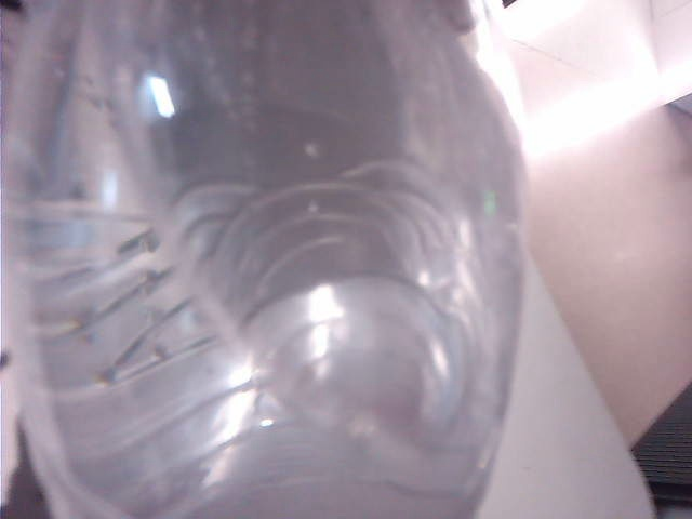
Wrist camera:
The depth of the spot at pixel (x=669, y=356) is 99.5in.
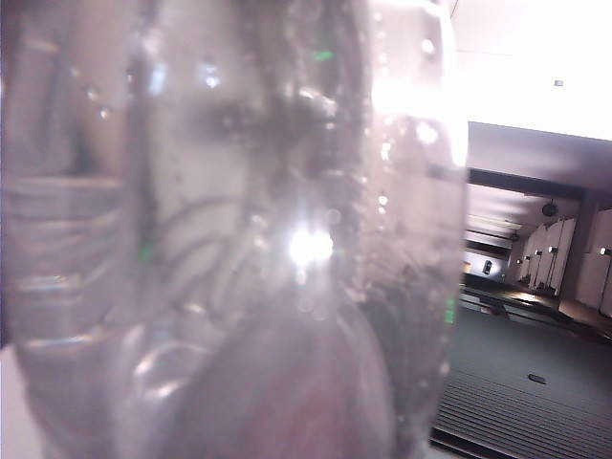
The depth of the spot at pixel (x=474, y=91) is 151.4in.
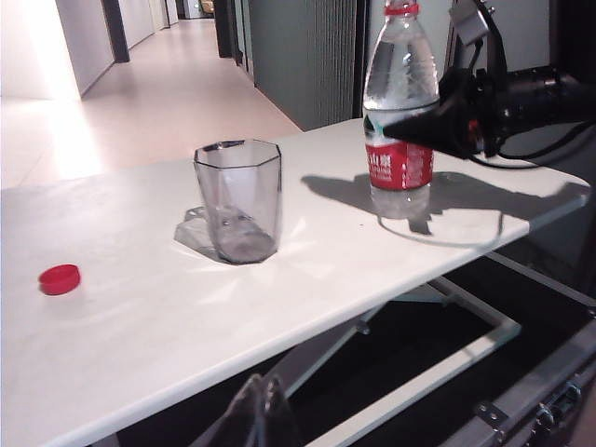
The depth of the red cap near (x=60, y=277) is 14.8in.
